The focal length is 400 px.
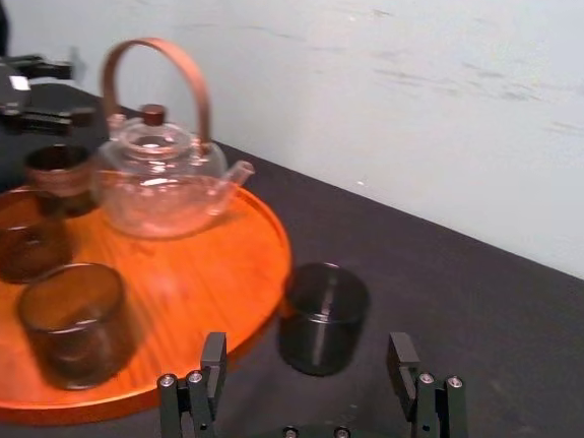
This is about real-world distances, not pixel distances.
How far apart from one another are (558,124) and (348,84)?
0.767 ft

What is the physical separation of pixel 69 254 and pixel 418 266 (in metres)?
0.345

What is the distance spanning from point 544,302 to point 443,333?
0.417 feet

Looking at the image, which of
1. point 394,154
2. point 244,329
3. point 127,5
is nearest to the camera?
point 244,329

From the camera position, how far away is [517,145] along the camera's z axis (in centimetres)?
42.3

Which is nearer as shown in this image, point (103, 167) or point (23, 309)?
point (23, 309)

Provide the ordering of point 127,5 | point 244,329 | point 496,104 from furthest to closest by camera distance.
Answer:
point 127,5 → point 496,104 → point 244,329

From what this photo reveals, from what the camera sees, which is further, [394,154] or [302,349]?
[394,154]

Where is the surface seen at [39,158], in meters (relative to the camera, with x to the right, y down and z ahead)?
(-0.274, -0.066, 0.432)

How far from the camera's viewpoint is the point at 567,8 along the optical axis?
0.358m

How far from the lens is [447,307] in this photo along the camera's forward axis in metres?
0.370

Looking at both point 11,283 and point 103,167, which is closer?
point 11,283

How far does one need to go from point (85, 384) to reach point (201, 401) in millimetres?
169

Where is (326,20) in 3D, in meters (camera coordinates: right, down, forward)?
(0.042, -0.240, 0.486)

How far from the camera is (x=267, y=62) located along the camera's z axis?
55.5 centimetres

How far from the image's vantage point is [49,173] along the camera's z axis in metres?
0.399

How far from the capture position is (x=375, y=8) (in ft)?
1.474

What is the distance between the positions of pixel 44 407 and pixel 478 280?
0.385m

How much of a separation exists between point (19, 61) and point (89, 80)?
16.94 inches

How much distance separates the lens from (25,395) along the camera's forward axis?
0.260 m

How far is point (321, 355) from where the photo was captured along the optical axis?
0.283m

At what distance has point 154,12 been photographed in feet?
2.076

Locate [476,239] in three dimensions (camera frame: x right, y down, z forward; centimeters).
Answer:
(22.1, 2.4, 47.5)
